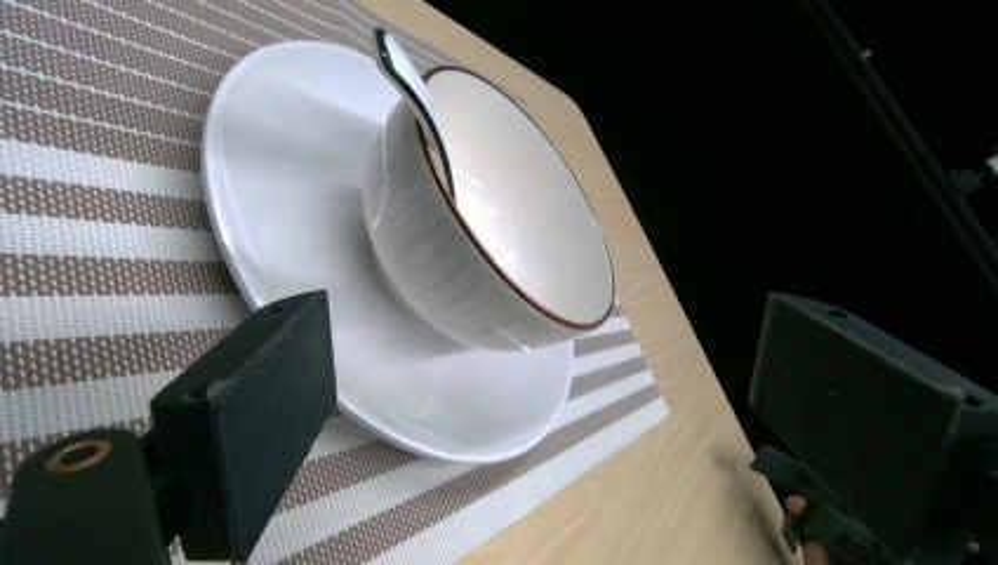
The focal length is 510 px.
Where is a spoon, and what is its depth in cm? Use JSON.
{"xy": [396, 64], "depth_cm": 13.5}
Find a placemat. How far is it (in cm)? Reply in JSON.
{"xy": [123, 300], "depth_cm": 13.8}
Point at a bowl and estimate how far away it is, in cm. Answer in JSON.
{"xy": [493, 264], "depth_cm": 15.2}
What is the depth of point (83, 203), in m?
0.141
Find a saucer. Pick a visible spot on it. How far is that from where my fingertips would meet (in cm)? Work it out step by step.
Where the fingertips would meet: pixel (542, 316), depth ≈ 11.4 cm
Saucer: pixel (462, 403), depth ≈ 20.8 cm
Forward = object depth - fingertip depth = 20.8 - 11.4 = 9.4 cm
Right of the fingertips ≈ -2.5 cm
Down from the fingertips ≈ 4.2 cm
Total distance = sqrt(forward^2 + right^2 + down^2) = sqrt(9.4^2 + (-2.5)^2 + 4.2^2) = 10.6 cm
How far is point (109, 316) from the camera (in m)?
0.133
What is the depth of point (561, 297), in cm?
22.4
